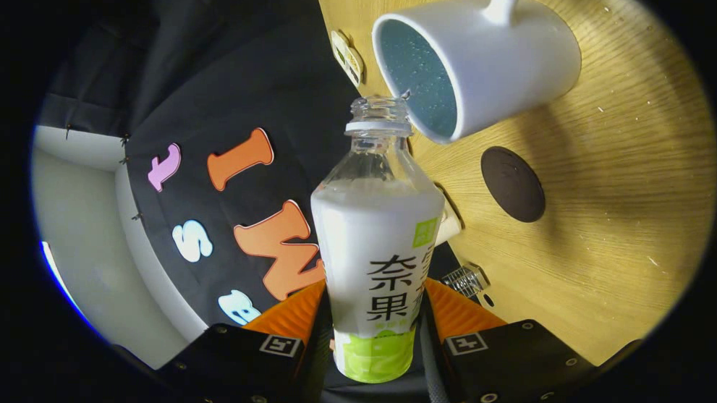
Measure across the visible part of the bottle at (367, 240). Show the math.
True size ≈ 5.2 cm
Opposite edges: (320, 248), (441, 229)
Size in pixels = sqrt((441 - 320)^2 + (248 - 229)^2) = 122 px
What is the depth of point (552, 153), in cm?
14.2
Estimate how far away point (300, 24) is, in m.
0.811
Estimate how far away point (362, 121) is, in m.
0.095
